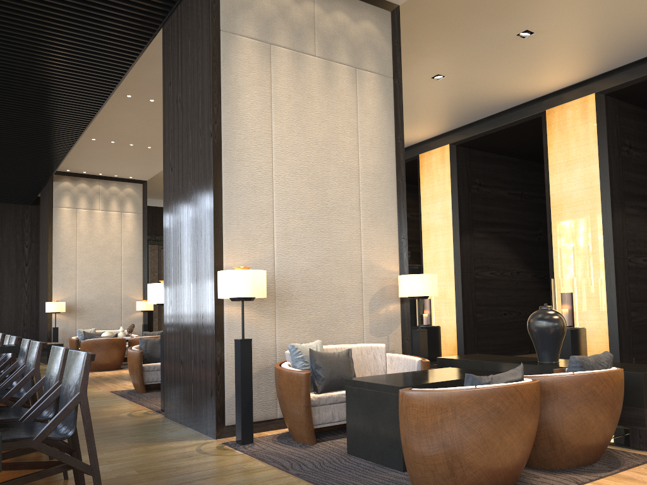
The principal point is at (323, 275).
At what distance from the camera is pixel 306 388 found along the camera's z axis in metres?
4.14

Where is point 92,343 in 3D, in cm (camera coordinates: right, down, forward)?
(-416, 122, 1008)

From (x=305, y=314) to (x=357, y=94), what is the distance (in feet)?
7.38

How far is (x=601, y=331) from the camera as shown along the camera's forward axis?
828 cm

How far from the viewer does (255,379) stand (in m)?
4.68

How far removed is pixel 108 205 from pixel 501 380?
38.1ft

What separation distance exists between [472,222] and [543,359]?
6592 millimetres

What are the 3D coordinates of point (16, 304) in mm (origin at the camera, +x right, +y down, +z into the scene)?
(-7819, 724, 14227)

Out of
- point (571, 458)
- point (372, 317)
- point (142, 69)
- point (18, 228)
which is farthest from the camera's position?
point (18, 228)

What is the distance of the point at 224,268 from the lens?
15.1 feet

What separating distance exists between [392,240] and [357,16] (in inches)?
89.1

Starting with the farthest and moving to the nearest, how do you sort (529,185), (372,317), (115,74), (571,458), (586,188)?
(529,185) → (586,188) → (115,74) → (372,317) → (571,458)

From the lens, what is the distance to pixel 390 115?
5.73m

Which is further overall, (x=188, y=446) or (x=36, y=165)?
(x=36, y=165)

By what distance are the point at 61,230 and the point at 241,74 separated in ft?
29.2

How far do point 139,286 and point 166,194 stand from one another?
26.3 ft

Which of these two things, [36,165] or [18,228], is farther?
[18,228]

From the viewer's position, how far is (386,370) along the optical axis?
5102mm

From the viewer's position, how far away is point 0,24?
559cm

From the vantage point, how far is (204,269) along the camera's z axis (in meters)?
4.68

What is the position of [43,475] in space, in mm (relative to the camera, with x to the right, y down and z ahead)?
(-1292, 921, 2580)

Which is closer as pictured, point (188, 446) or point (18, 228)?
point (188, 446)

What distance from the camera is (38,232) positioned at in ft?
48.0
